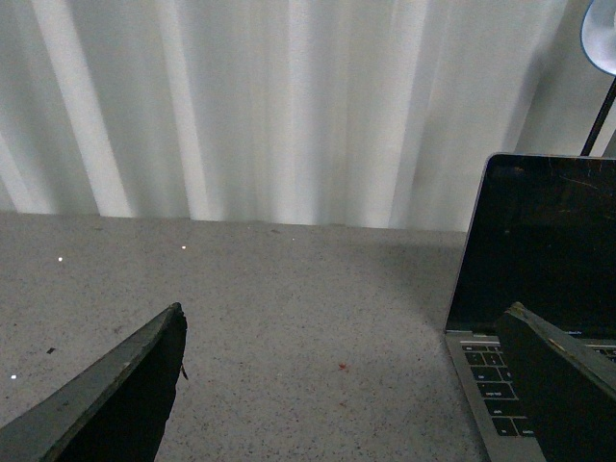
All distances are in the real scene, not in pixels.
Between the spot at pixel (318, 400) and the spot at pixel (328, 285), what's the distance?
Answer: Estimated: 17.7 centimetres.
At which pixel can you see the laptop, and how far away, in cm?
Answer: (539, 250), 37.8 centimetres
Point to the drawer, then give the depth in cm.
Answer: This photo doesn't show any drawer.
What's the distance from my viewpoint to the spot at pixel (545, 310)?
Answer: I'd say 41.3 centimetres.
